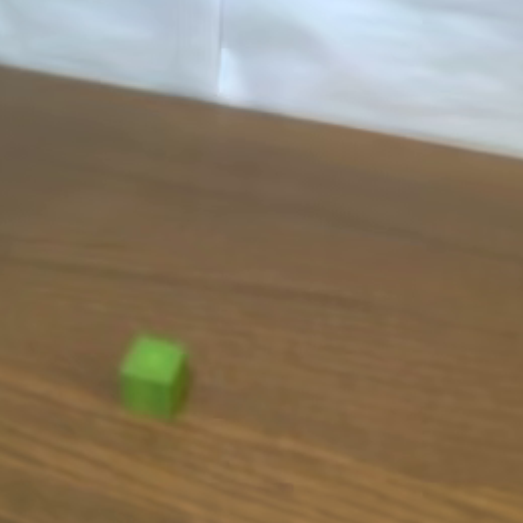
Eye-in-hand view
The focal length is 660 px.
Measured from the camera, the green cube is 13 inches away.
